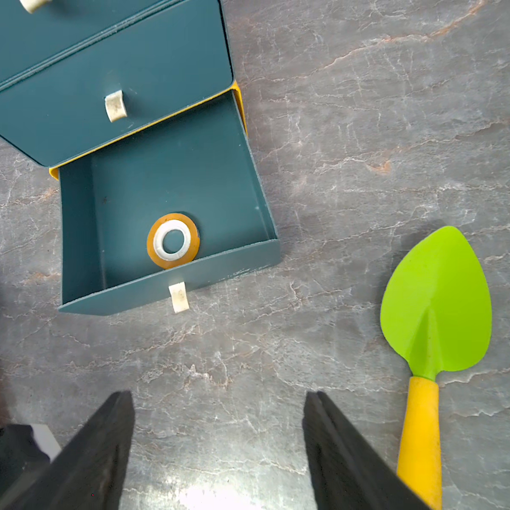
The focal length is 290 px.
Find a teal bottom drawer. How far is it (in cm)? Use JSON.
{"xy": [183, 167], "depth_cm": 31.9}
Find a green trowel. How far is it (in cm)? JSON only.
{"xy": [435, 309], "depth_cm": 22.1}
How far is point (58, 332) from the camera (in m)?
0.30
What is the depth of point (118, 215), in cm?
32.1
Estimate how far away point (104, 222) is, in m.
0.32
